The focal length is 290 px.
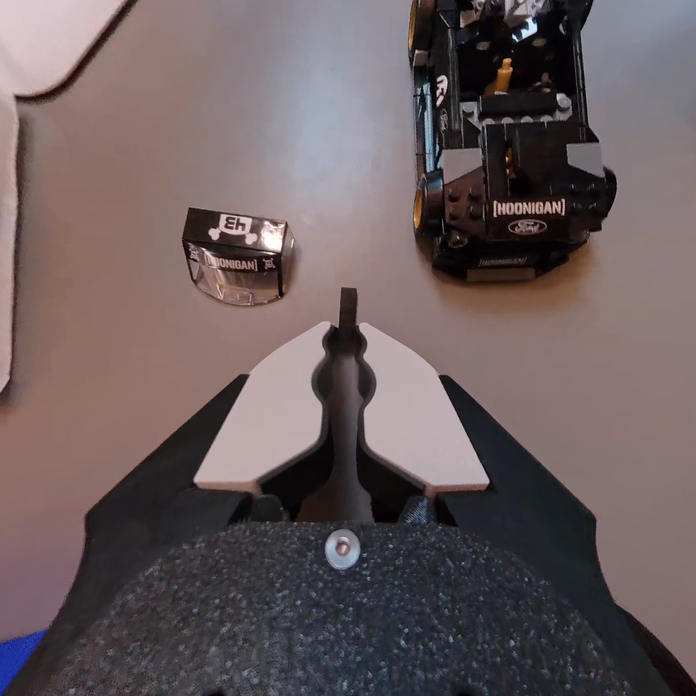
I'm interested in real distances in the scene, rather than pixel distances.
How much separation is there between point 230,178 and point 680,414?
0.826ft

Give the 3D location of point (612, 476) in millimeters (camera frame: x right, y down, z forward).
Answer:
(123, 60, 135)

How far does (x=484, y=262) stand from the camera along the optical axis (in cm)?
13.8

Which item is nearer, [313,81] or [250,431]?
[250,431]

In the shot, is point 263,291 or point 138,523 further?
point 263,291

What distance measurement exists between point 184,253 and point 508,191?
156 mm

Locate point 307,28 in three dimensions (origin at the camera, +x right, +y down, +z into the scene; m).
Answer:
(-0.022, -0.178, 0.163)

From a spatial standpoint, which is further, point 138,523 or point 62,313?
point 62,313

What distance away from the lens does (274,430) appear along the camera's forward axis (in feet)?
0.245

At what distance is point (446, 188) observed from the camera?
12.2cm

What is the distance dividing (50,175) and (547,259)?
0.263m

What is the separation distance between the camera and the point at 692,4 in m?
0.154

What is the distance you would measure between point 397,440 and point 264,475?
32 millimetres

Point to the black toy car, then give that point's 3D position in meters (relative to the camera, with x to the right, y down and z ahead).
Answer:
[516,158], at (0.065, -0.073, 0.113)

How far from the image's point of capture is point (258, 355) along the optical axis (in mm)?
148

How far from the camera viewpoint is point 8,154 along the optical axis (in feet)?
0.511

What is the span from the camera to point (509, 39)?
127 millimetres

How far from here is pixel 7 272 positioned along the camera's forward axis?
0.153 m

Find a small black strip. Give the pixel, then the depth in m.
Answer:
(348, 304), 0.145 m

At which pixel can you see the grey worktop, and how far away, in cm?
(226, 132), 16.0 cm
